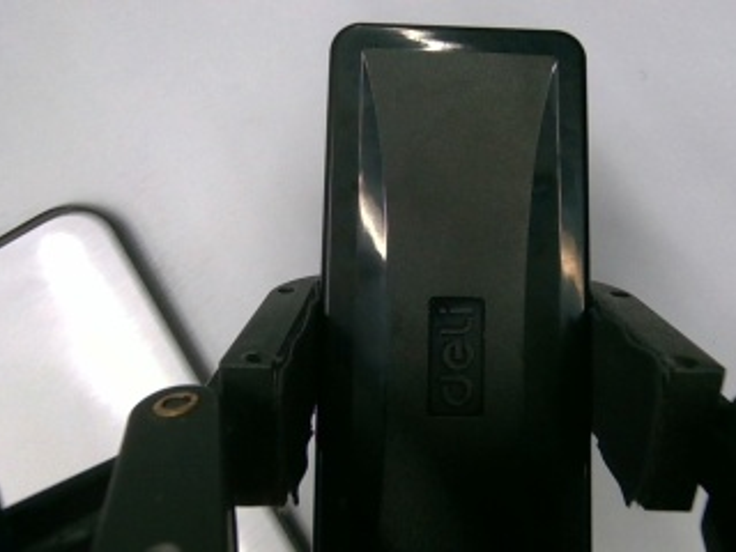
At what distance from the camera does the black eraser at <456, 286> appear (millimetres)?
Its depth is about 78 millimetres.

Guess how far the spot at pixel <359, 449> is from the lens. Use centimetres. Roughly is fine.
It's roughly 8 centimetres from the lens.

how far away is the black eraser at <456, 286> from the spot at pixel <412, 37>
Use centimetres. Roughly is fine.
I'd say 4 centimetres.

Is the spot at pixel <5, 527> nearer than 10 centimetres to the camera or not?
yes

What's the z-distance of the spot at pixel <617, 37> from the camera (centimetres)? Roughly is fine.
Estimated at 18 centimetres.

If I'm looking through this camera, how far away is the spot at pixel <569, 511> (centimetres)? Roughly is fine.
The depth is 7 centimetres.

